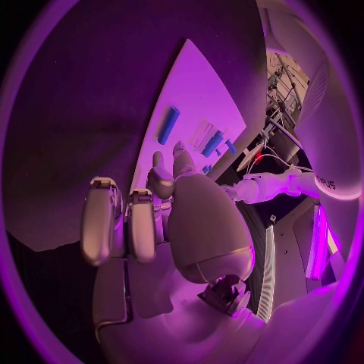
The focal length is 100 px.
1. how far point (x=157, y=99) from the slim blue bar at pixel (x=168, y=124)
3.2 cm
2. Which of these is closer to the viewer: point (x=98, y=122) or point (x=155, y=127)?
Point (x=98, y=122)
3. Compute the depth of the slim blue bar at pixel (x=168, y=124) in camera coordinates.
13.4 cm
